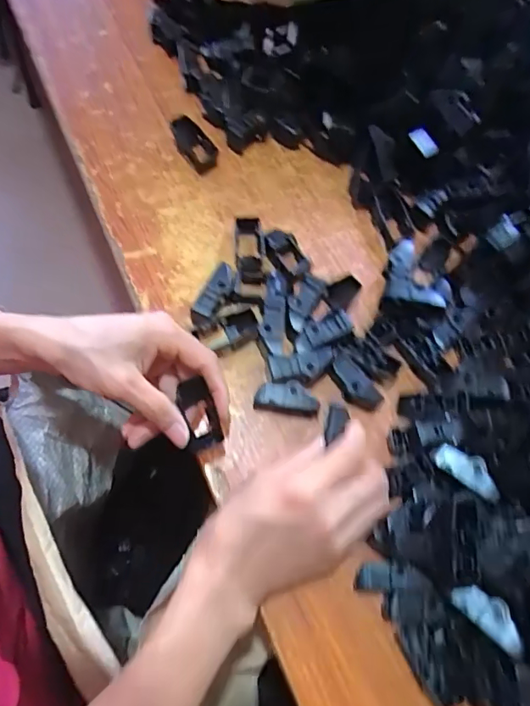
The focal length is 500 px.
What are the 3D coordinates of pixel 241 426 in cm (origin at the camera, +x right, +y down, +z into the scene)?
(-1.8, 5.4, 36.4)

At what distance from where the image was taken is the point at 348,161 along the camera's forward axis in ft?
1.453

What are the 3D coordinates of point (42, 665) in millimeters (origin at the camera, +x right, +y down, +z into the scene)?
(-158, 221, 345)

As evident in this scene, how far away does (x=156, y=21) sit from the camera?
473 mm

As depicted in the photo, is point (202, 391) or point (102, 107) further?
point (102, 107)

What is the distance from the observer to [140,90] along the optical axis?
1.537 ft

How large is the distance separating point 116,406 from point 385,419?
11.09 inches

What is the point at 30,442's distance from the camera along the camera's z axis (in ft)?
1.286

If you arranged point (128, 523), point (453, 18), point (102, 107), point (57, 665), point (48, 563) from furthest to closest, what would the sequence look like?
point (128, 523), point (102, 107), point (453, 18), point (57, 665), point (48, 563)

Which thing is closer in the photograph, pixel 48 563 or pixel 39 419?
pixel 48 563

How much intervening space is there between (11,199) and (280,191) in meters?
1.041

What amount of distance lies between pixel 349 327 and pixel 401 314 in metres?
0.041

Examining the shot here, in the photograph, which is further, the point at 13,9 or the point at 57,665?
the point at 13,9

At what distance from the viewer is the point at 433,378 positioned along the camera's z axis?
1.219 ft

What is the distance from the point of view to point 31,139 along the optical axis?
115.9 cm

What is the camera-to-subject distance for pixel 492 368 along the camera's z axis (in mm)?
375

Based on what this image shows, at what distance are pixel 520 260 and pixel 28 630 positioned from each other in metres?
0.454

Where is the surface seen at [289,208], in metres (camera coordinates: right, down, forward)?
(0.020, -0.123, 0.424)

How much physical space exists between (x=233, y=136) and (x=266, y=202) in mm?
76

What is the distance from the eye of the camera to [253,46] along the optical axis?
0.436 meters

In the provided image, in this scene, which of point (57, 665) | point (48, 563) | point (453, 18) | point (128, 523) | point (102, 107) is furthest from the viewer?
point (128, 523)

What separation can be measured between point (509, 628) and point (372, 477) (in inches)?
4.21

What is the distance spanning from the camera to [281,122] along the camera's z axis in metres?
0.439
